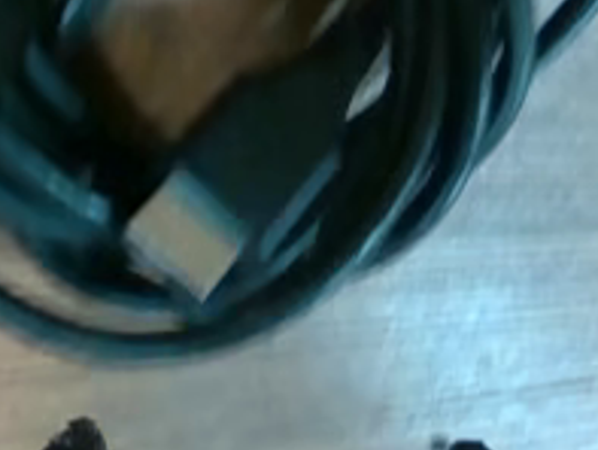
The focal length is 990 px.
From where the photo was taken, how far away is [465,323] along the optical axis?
0.717 ft

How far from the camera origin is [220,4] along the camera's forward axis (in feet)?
0.522

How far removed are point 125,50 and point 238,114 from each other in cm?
3.0

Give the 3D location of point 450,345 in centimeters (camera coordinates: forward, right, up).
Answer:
(21.9, 3.3, -2.6)

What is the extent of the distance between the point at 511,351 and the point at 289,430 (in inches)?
2.21

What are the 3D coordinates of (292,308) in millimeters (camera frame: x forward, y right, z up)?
(150, -1, -12)

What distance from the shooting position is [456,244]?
0.207m

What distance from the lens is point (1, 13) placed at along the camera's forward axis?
0.115m

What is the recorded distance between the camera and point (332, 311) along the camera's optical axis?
0.654 ft

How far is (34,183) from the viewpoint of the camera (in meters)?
0.124

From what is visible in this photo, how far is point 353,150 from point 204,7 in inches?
1.43

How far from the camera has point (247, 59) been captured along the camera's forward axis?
0.166m

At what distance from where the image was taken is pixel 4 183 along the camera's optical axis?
12.4cm

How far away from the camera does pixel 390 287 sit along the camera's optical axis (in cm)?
20.4

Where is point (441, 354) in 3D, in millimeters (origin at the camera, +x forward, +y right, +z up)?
(219, 31, -28)

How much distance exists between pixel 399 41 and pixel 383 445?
4.27 inches

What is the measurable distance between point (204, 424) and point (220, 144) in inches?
3.17
